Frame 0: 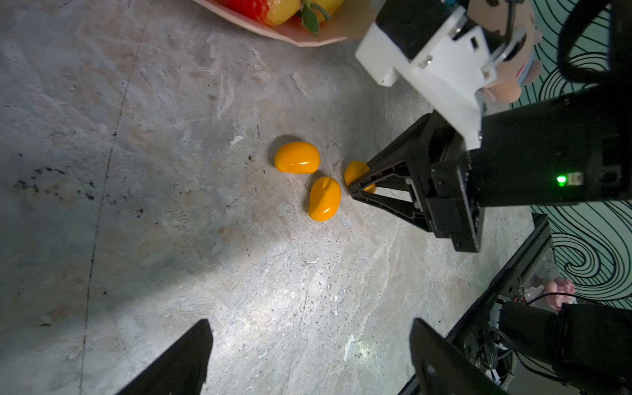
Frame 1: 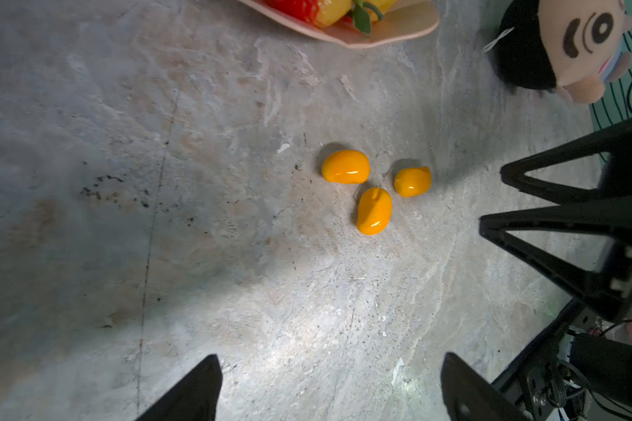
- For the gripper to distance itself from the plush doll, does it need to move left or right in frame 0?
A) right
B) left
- B
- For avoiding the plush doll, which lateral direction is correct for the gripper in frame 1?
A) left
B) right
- A
